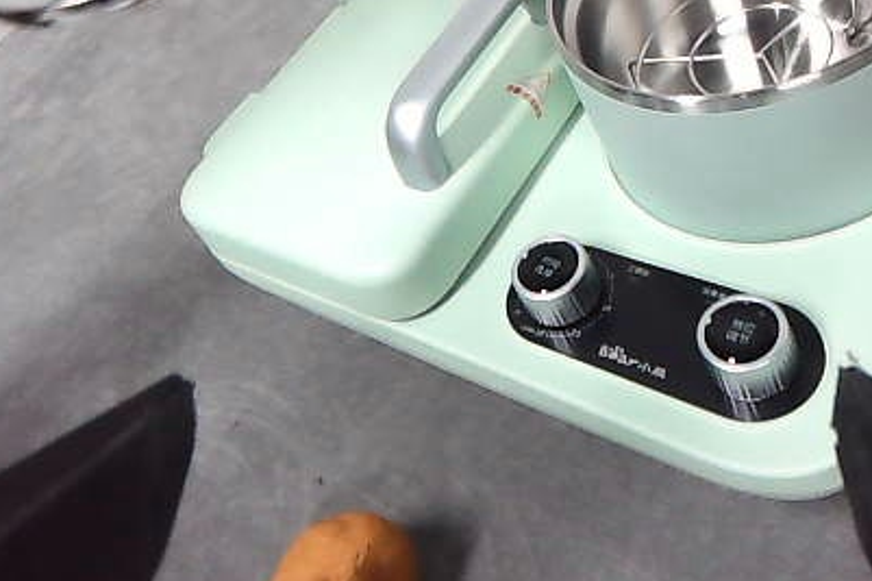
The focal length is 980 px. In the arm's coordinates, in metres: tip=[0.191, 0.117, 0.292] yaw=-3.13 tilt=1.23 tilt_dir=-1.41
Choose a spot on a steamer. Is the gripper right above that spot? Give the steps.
Steamer: at (757, 66)
Spot straight below the gripper: below the picture
Gap right in the picture ≈ 0.041 m
Gap up in the picture ≈ 0.264 m
Picture right, in the arm's axes = (cos(yaw), sin(yaw)) = (cos(-3.13), sin(-3.13)) = (-1.000, -0.012)
Picture up, in the arm's axes = (-sin(yaw), cos(yaw)) = (0.012, -1.000)
Move = gap right × picture right + gap up × picture up = 0.041 × (-1.000, -0.012) + 0.264 × (0.012, -1.000) = (-0.038, -0.264) m
Goal = tip + move = (0.191, 0.117) + (-0.038, -0.264) = (0.153, -0.147) m
Distance to move = √((-0.038)² + (-0.264)²) = 0.267 m
Lined up (within 0.02 m)? 0.267 ≥ 0.02, so no
